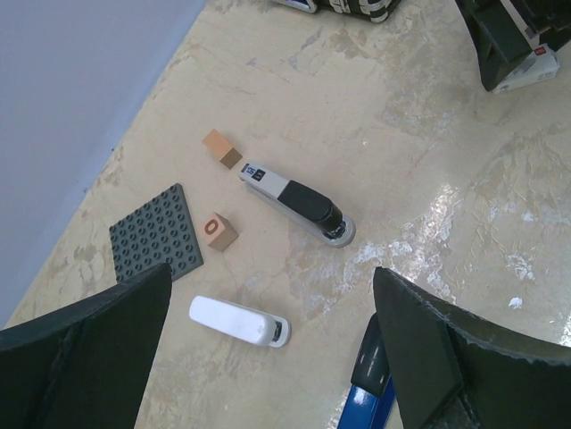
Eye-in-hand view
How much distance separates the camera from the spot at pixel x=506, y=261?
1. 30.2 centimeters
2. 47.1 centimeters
1
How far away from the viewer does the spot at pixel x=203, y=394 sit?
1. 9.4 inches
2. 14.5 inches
2
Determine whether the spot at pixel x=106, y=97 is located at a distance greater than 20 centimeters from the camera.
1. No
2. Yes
2
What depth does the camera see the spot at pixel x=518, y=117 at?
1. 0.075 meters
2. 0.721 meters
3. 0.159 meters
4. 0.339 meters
4
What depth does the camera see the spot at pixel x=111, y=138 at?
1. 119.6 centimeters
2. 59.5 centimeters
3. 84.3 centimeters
2
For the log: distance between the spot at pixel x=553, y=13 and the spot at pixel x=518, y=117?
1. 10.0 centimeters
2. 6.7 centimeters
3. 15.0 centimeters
1
